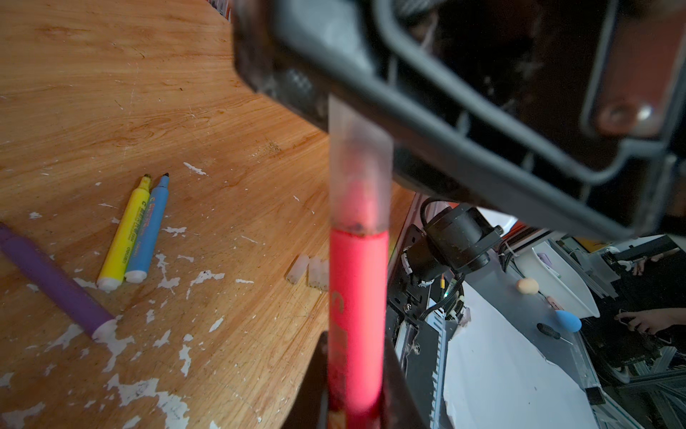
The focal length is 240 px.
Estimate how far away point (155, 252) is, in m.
0.237
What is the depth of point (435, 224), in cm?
34.5
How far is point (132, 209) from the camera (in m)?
0.236
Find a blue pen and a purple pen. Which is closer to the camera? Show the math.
Blue pen: pixel (144, 249), depth ≈ 22.1 cm
Purple pen: pixel (75, 307), depth ≈ 17.9 cm
Depths: 17.9 < 22.1
Answer: purple pen
